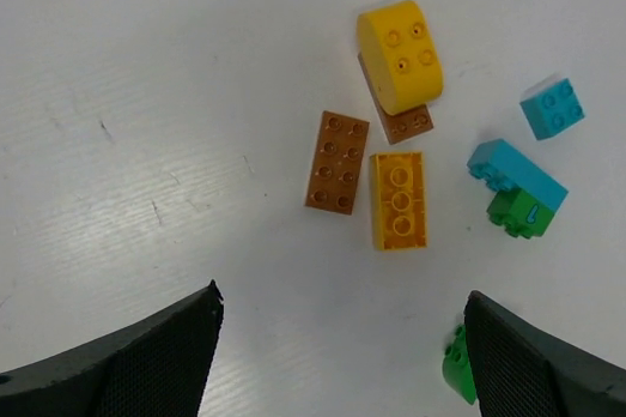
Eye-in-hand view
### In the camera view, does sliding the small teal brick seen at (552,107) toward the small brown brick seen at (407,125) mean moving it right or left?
left

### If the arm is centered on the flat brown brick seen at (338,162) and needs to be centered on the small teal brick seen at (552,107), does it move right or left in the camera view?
right

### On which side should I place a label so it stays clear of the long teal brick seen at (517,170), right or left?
left

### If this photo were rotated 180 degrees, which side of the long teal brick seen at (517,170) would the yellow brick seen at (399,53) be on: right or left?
right

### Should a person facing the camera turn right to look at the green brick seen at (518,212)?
no

